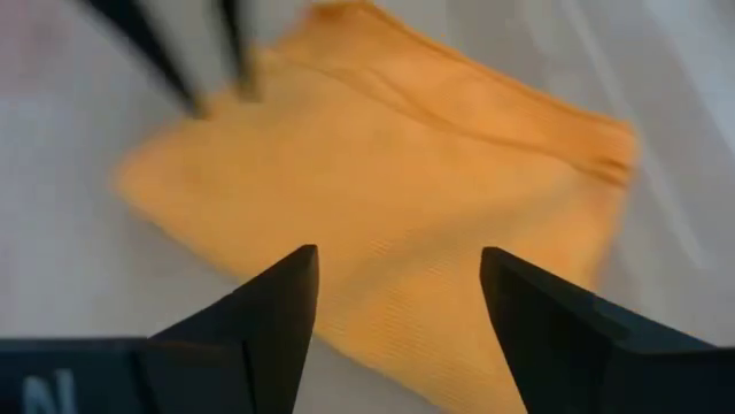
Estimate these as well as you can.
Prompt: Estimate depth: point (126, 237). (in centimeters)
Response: 18.4 centimeters

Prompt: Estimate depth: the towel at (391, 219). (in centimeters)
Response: 19.2 centimeters

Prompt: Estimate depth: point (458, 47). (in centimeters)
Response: 24.1 centimeters

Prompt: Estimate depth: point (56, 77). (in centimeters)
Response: 22.0 centimeters

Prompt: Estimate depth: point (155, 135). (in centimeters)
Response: 20.7 centimeters

